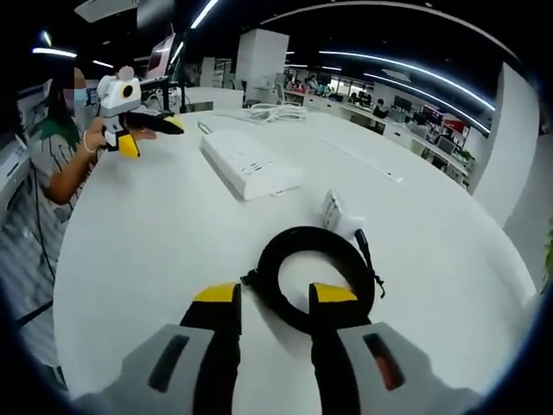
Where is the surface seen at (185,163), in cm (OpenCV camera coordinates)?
(-15.4, -7.3, 28.0)

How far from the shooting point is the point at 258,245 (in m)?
0.17

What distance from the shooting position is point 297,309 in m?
0.11

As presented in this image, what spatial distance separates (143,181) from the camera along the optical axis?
0.23 m

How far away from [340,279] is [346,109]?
2.93 m

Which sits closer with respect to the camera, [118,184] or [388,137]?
[118,184]

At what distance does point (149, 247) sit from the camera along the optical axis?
14.5cm

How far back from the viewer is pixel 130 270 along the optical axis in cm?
12.0

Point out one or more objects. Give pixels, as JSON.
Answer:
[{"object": "coiled black cable", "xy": [315, 277]}]

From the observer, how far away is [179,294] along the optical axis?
11.8cm

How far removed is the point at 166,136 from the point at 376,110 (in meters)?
3.22

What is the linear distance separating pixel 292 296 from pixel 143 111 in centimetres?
38.4

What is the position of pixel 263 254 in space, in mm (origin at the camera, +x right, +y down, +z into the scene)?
(-10, 38, 143)

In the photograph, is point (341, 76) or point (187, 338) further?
point (341, 76)

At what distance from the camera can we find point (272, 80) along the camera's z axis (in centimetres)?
340.8

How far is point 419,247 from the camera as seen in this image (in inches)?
7.34

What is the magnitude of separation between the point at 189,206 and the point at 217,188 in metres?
0.05
